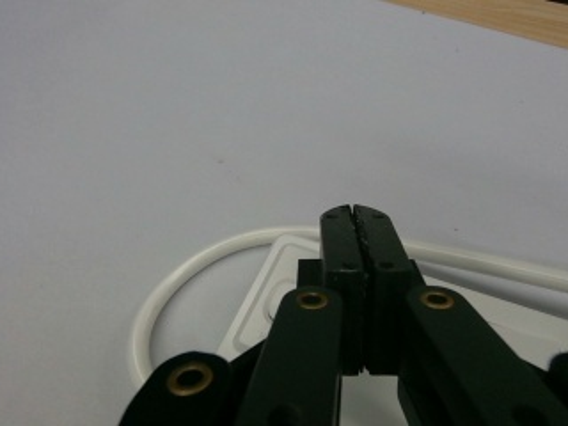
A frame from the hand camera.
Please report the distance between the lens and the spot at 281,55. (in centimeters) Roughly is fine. Roughly 24 cm
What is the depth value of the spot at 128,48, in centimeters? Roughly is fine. Roughly 27 cm
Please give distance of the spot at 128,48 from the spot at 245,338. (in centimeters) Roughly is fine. Roughly 24 cm
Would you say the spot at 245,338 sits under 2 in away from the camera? No
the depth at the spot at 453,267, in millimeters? Roughly 141 mm
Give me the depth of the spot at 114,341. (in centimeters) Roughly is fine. Roughly 15 cm
